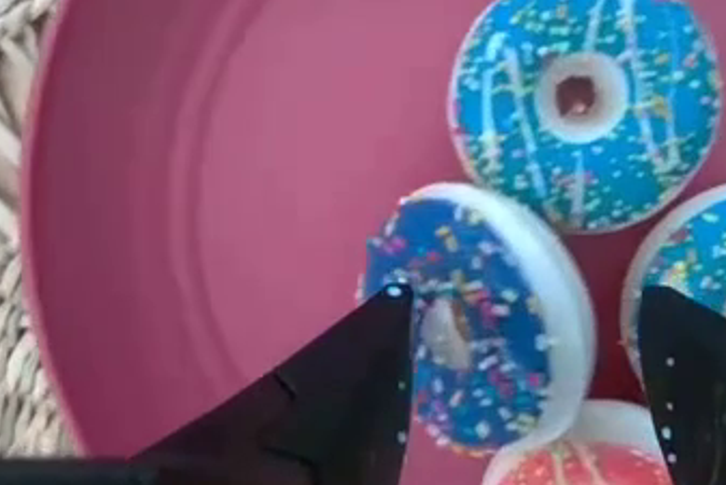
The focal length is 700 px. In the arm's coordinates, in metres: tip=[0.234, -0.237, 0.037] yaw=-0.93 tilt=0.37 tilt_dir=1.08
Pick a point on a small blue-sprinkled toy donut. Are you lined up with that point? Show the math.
Small blue-sprinkled toy donut: pixel (466, 246)
Where the gripper would land: (533, 329)
Gap right in the image: about -0.011 m
Gap up in the image: about 0.012 m
Image right, in the arm's axes = (cos(yaw), sin(yaw)) = (cos(-0.93), sin(-0.93)) = (0.598, -0.802)
Image up, in the arm's axes = (-sin(yaw), cos(yaw)) = (0.802, 0.598)
Move = gap right * image right + gap up * image up = -0.011 * (0.598, -0.802) + 0.012 * (0.802, 0.598) = (0.003, 0.016) m
Goal = tip + move = (0.234, -0.237) + (0.003, 0.016) = (0.237, -0.221) m
Length of the move = sqrt(0.003^2 + 0.016^2) = 0.016 m
Lined up (within 0.02 m)? 0.016 < 0.02, so yes
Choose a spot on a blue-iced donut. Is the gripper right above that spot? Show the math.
Blue-iced donut: pixel (587, 72)
Where the gripper would land: (533, 329)
Gap right in the image: about 0.008 m
Gap up in the image: about 0.043 m
Image right, in the arm's axes = (cos(yaw), sin(yaw)) = (cos(-0.93), sin(-0.93)) = (0.598, -0.802)
Image up, in the arm's axes = (-sin(yaw), cos(yaw)) = (0.802, 0.598)
Move = gap right * image right + gap up * image up = 0.008 * (0.598, -0.802) + 0.043 * (0.802, 0.598) = (0.039, 0.019) m
Goal = tip + move = (0.234, -0.237) + (0.039, 0.019) = (0.273, -0.218) m
Length of the move = sqrt(0.039^2 + 0.019^2) = 0.043 m
Lined up (within 0.02 m)? 0.043 >= 0.02, so no
